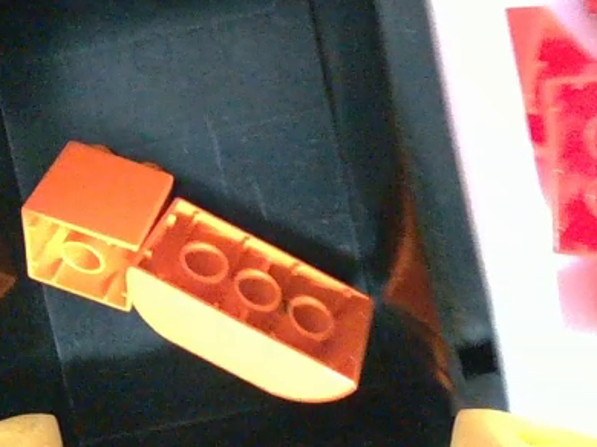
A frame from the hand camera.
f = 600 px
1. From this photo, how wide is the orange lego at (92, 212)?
3.3 cm.
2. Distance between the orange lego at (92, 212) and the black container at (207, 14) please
6.9 cm.
